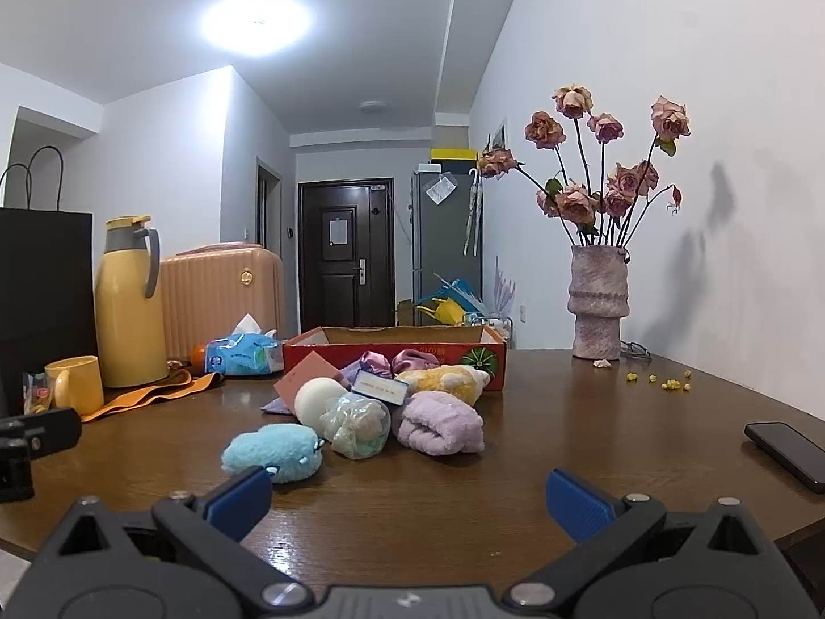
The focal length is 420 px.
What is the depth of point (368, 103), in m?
3.60
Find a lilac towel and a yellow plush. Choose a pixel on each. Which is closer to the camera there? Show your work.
Lilac towel: at (436, 423), depth ≈ 38.1 cm
Yellow plush: at (464, 382), depth ≈ 48.2 cm
Depths: 38.1 < 48.2
Closer to the camera: lilac towel
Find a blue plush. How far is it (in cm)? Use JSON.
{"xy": [288, 451], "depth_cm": 32.9}
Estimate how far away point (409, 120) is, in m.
4.10
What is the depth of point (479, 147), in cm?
306.3
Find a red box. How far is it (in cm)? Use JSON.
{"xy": [341, 346], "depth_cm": 60.1}
